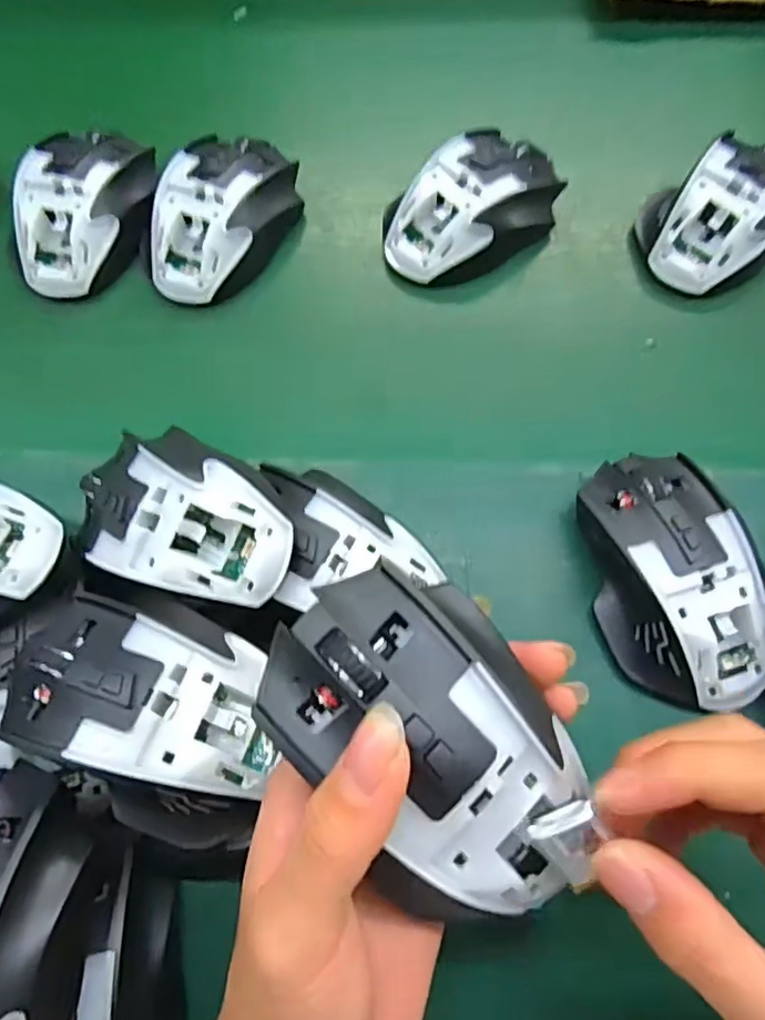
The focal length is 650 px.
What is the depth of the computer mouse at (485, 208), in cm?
37.9
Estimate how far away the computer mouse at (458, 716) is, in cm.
18.6
